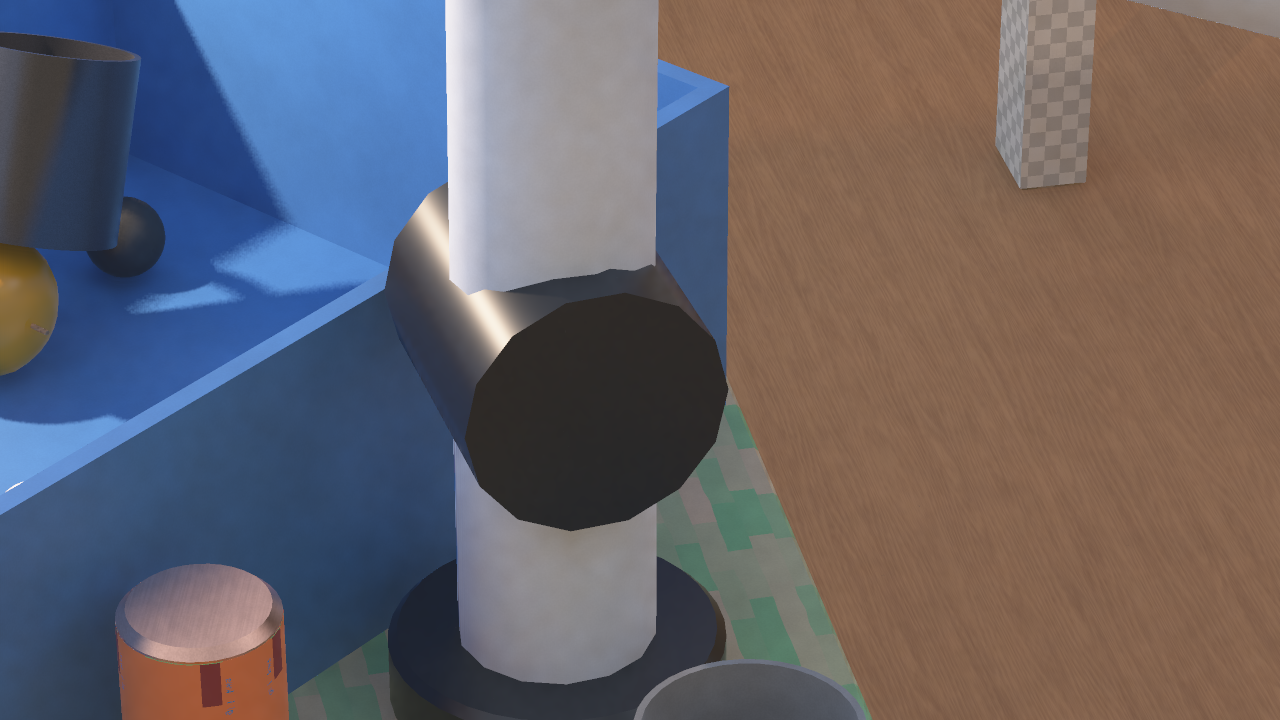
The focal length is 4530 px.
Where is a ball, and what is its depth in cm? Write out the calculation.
Location: (133, 241)
Endpoints: (109, 274), (153, 209)
Size in pixels = √((153 - 109)² + (274 - 209)²) = 78 px
Real size ≈ 3.8 cm
Depth = focal length × real size / size in pixels = 4530 × 3.8 / 78 = 220.7 cm
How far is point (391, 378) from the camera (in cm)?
191.7
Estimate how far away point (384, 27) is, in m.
2.164
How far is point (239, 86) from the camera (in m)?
2.253
